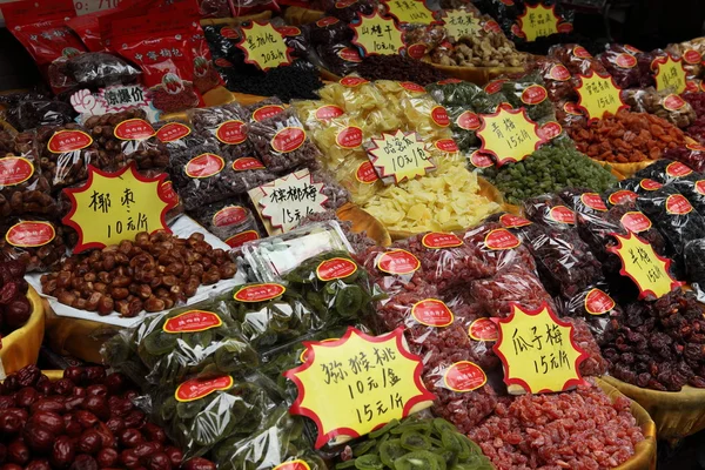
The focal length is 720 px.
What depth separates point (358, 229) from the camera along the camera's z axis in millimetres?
2484

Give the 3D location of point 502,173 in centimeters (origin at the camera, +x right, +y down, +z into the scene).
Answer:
(62, -25, 296)

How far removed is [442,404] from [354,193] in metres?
1.14

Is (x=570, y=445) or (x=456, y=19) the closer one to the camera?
(x=570, y=445)

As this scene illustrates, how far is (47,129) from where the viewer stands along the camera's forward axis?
217 centimetres

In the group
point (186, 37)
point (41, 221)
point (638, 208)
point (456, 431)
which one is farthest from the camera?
point (186, 37)

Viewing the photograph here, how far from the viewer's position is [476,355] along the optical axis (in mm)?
1836

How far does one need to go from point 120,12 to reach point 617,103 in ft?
7.91

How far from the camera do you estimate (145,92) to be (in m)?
2.84

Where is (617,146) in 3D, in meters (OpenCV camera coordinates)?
(1.21, -0.40, 3.27)

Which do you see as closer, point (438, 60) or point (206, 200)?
point (206, 200)

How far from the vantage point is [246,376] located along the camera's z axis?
5.32ft

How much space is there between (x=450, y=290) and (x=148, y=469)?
992 mm

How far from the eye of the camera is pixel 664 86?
3961mm

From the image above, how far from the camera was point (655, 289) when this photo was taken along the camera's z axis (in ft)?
7.19

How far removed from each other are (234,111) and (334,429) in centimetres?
149

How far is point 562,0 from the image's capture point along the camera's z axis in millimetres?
4766

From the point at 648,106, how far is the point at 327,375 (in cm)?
277

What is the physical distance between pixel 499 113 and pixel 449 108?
0.22 metres

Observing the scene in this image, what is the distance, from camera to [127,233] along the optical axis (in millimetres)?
2148

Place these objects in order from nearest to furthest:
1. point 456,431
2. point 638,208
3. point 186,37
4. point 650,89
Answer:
point 456,431
point 638,208
point 186,37
point 650,89

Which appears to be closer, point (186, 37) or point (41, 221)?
point (41, 221)

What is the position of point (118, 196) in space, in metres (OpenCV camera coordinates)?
(-0.70, -0.11, 2.13)
